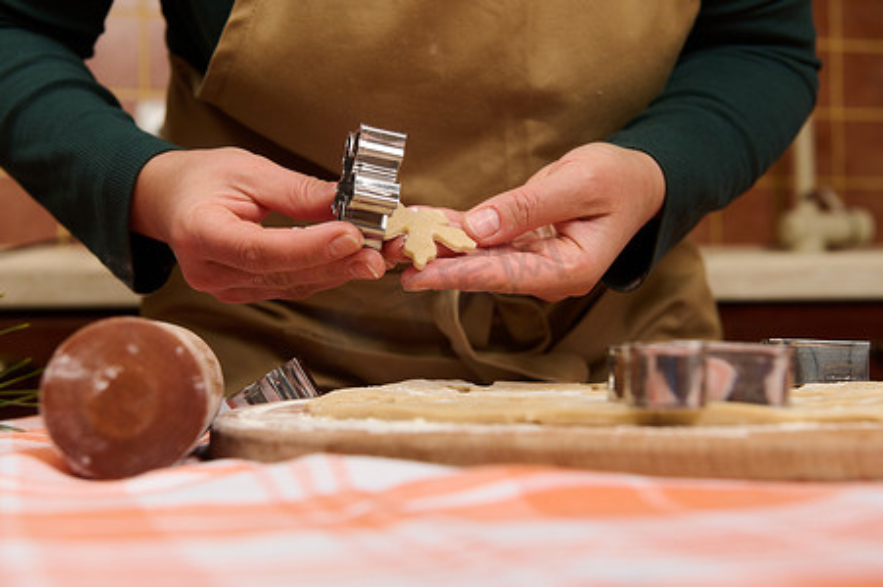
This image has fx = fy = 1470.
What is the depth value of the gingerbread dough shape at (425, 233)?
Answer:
26.9 inches.
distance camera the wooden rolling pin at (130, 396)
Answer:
21.3 inches.
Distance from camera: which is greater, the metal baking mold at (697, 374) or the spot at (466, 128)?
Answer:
The spot at (466, 128).
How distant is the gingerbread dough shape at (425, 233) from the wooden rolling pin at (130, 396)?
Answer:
7.5 inches.
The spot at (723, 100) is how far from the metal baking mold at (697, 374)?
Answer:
12.7 inches.
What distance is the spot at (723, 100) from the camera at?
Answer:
32.6 inches.
